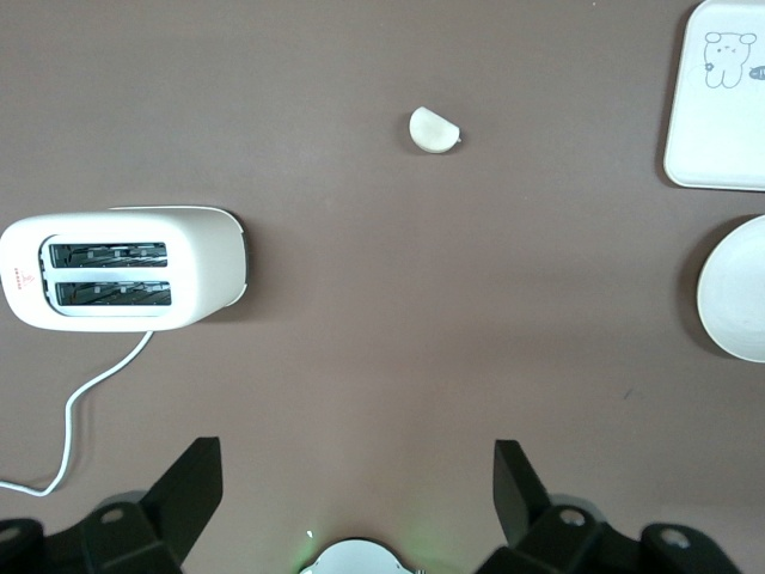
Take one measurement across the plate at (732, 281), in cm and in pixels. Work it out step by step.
True size ≈ 15.9 cm
Opposite edges: (730, 233), (730, 353)
Apparent size = 353 − 233 = 120 px
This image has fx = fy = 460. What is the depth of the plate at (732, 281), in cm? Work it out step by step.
Depth = focal length × true size ÷ apparent size = 460 × 15.9 ÷ 120 = 61.0 cm
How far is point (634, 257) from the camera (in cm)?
61.8
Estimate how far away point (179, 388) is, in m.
0.681
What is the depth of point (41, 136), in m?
0.620
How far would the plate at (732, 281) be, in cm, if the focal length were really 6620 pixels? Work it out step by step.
Depth = focal length × true size ÷ apparent size = 6620 × 15.9 ÷ 120 = 877.1 cm
